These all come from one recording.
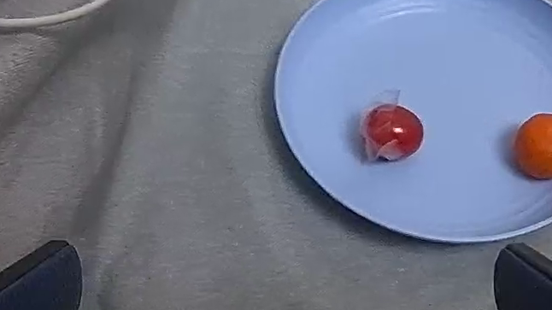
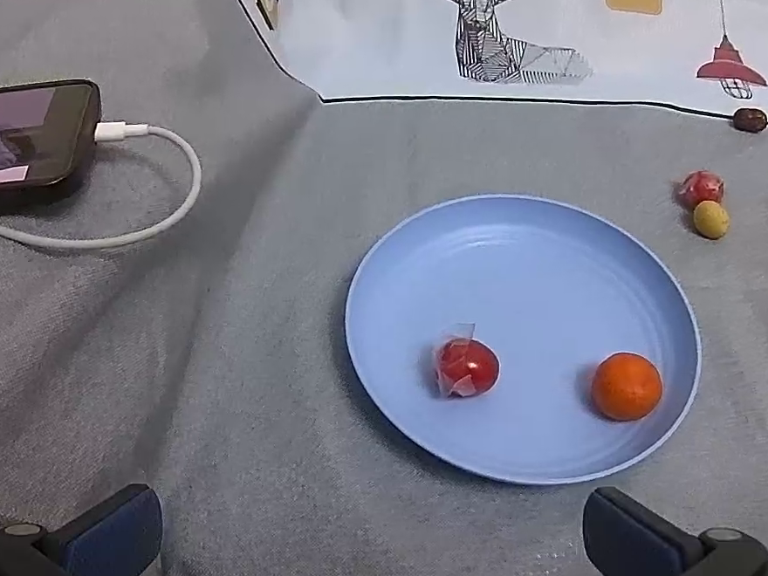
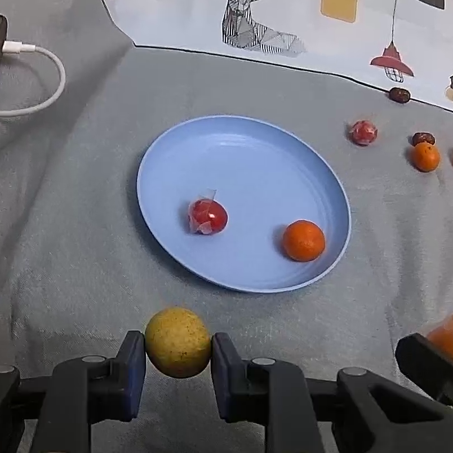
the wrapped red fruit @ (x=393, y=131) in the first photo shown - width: 0.034 metres
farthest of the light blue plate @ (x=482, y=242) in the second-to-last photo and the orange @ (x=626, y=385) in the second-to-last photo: The light blue plate
